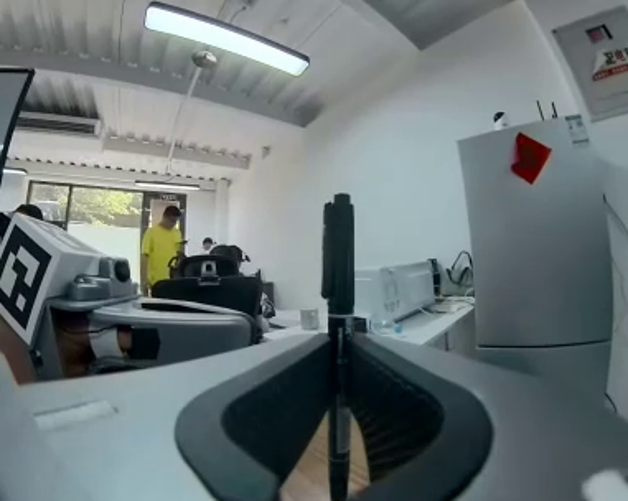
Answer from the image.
Of the marker at (340, 249) and point (539, 180), the one sitting further away is point (539, 180).
The camera is separated from point (528, 252) by 70 cm.
A straight line from point (167, 116) to the marker at (340, 249) would be 362 cm long.
Of point (323, 63) and point (498, 139), the camera is closer to point (498, 139).
Point (482, 137) has a depth from the camera of 77 cm.
From the viewpoint of this photo, point (429, 83) is 153 cm away.
Along the camera's viewing axis, point (167, 116) is 269 cm out.
A string stretched from point (429, 83) to point (539, 180) would measure 139 cm.
